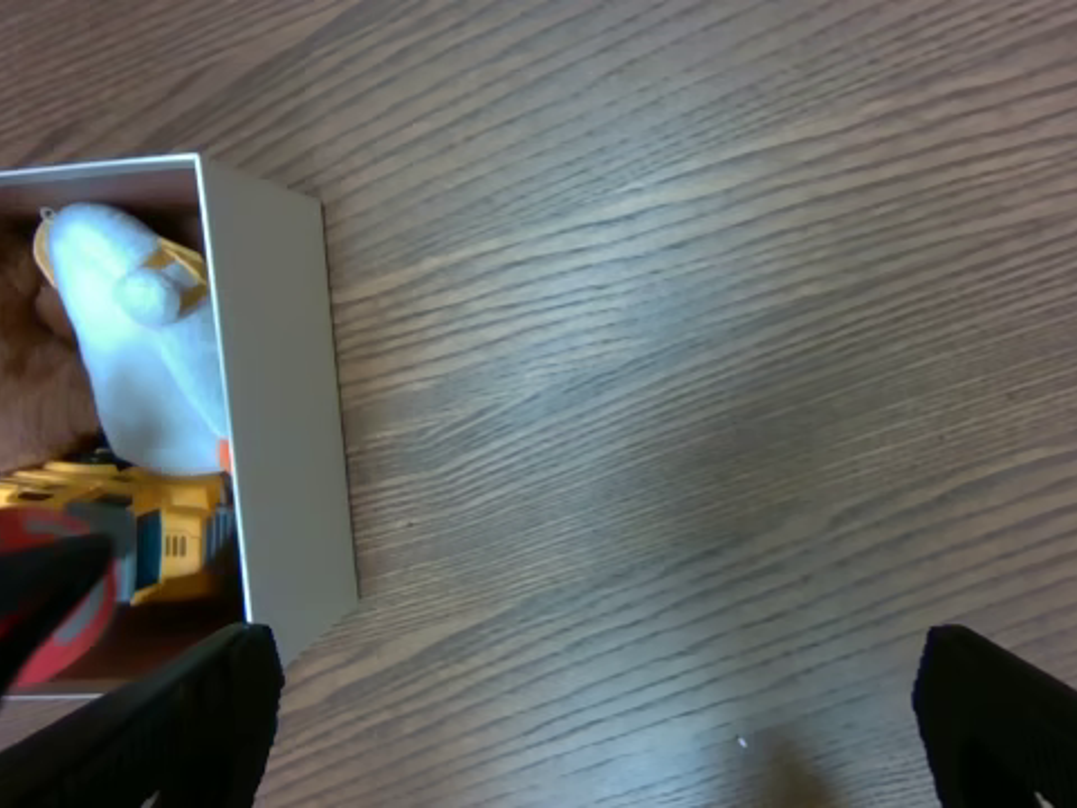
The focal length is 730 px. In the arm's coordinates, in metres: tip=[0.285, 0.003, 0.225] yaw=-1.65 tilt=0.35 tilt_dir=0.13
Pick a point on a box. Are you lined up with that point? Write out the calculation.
Box: pixel (245, 221)
Spot straight below the gripper: (628, 431)
Gap right in the picture ~ -0.141 m
Gap up in the picture ~ 0.085 m
Picture right, in the arm's axes = (cos(yaw), sin(yaw)) = (cos(-1.65), sin(-1.65)) = (-0.079, -0.997)
Picture up, in the arm's axes = (-sin(yaw), cos(yaw)) = (0.997, -0.079)
Move = gap right * picture right + gap up * picture up = -0.141 * (-0.079, -0.997) + 0.085 * (0.997, -0.079) = (0.096, 0.134) m
Target = tip + move = (0.285, 0.003) + (0.096, 0.134) = (0.381, 0.137) m
Distance to move = sqrt(0.096**2 + 0.134**2) = 0.165 m
Lined up (within 0.02 m)? 0.165 >= 0.02, so no
